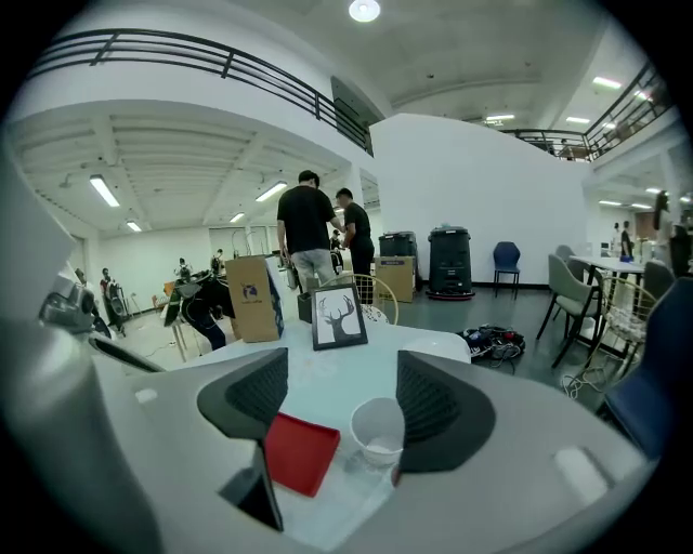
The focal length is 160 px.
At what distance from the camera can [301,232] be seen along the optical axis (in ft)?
4.631

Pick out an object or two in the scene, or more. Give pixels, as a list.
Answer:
- tray [298,453]
- cup [378,432]

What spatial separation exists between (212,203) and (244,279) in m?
4.422

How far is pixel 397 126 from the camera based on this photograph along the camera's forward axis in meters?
2.496

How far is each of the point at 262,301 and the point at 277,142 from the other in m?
2.641

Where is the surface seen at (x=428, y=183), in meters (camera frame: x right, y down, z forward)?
(1.450, -1.572, 2.459)

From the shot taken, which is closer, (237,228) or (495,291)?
(495,291)

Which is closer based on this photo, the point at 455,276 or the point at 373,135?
the point at 455,276

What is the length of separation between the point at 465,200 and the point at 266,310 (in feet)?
10.062

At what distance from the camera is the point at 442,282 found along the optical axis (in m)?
2.160

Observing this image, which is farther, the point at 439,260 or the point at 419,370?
the point at 439,260

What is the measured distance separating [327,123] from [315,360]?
332.8cm

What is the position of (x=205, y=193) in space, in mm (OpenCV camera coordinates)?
(-3096, -1790, 2759)

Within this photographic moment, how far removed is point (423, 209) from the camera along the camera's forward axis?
2.594 meters

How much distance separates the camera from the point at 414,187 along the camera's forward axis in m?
2.620

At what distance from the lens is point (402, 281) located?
2.250 metres

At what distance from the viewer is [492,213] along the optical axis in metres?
1.976

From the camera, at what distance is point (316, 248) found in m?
1.437
